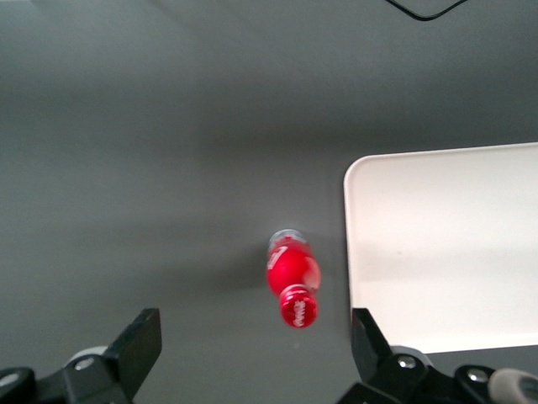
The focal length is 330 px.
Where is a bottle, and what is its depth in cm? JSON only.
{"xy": [294, 275], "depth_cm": 28.6}
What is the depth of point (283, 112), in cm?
40.6
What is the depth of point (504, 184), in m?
0.415
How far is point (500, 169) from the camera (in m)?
0.413
